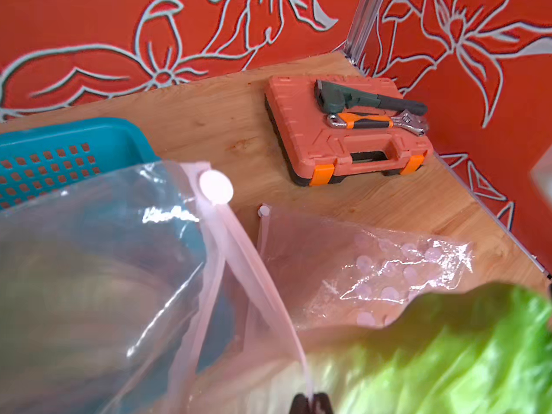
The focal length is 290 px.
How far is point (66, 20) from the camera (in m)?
0.358
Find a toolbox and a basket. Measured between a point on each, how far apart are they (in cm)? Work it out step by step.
Toolbox: pixel (345, 139), depth ≈ 46.4 cm
Basket: pixel (4, 145), depth ≈ 25.8 cm
Offset in the image plane ≈ 33.5 cm
Depth offset = 46.4 - 25.8 = 20.6 cm
Straight-line distance = √(offset in the image plane² + depth offset²) = √(33.5² + 20.6²) = 39.3 cm
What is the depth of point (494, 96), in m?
0.555
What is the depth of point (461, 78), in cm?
58.7
